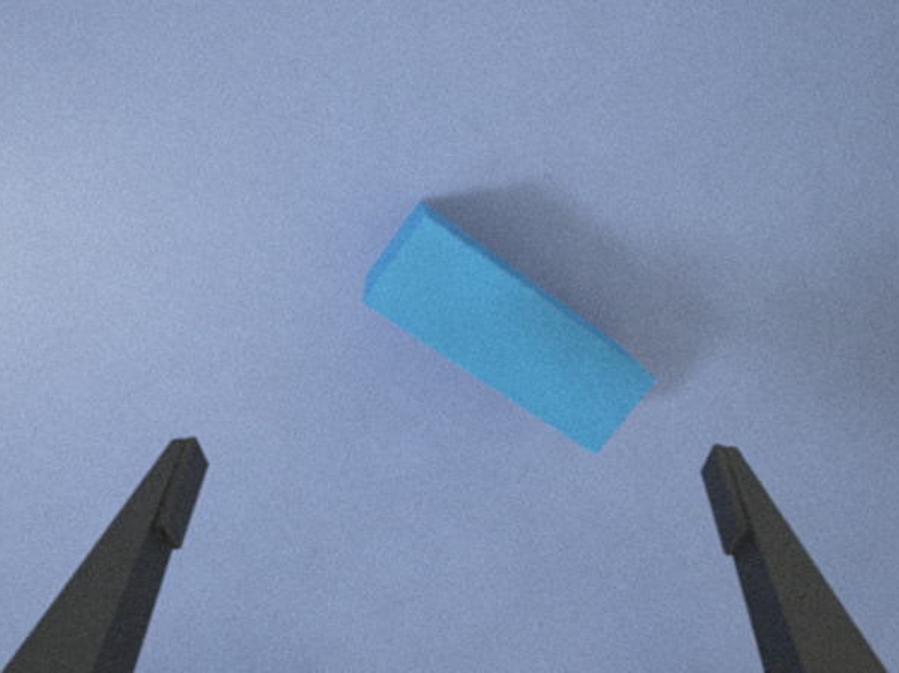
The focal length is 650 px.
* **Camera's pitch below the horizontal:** 71°
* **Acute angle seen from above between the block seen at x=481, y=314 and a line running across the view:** 36°
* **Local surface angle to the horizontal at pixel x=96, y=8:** 0°
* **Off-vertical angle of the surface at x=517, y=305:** 90°
